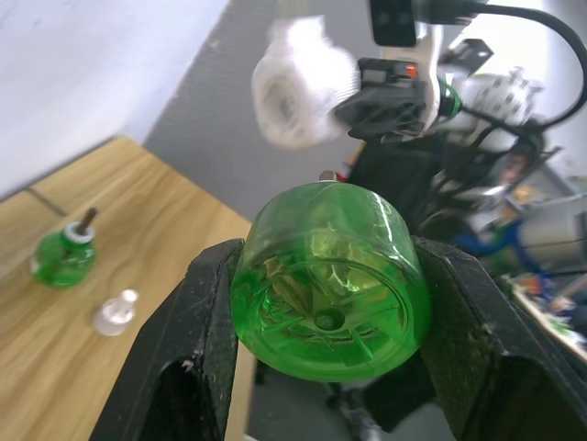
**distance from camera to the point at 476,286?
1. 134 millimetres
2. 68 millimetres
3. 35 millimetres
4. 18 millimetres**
2

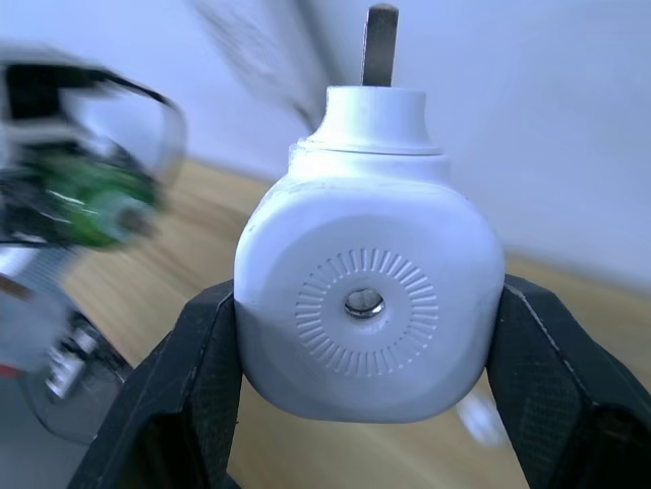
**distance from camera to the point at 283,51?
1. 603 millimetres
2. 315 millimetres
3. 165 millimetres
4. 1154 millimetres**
2

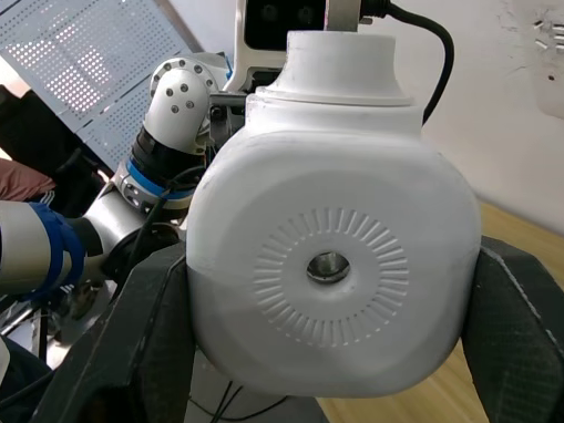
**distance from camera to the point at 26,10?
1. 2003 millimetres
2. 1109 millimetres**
2

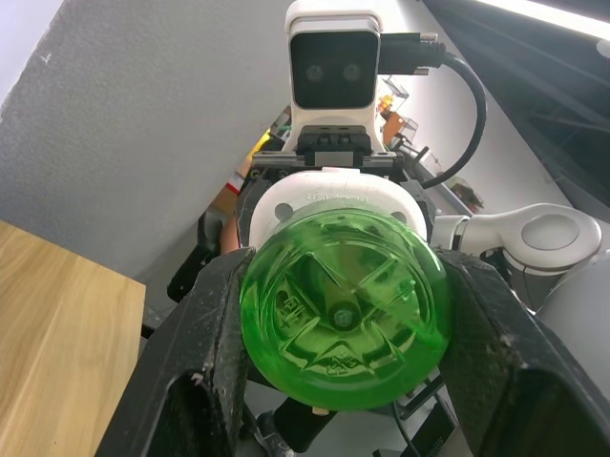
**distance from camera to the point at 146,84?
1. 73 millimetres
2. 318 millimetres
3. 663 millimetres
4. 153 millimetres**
3

